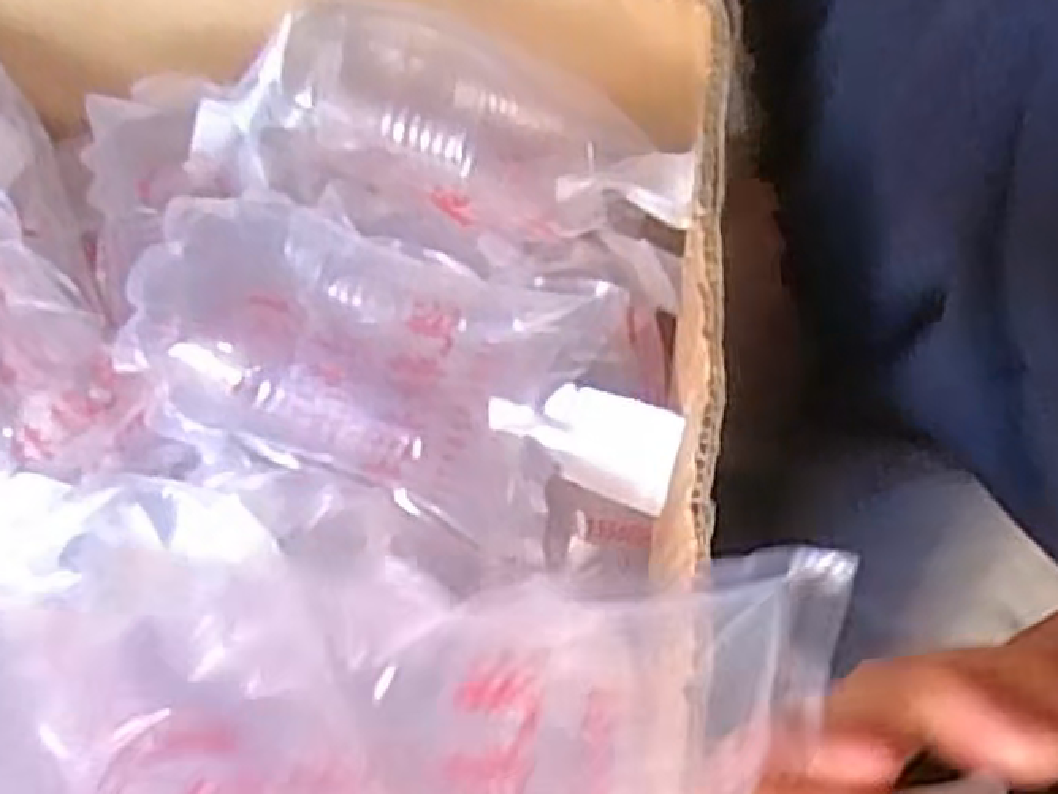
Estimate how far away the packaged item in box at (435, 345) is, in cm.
34.5
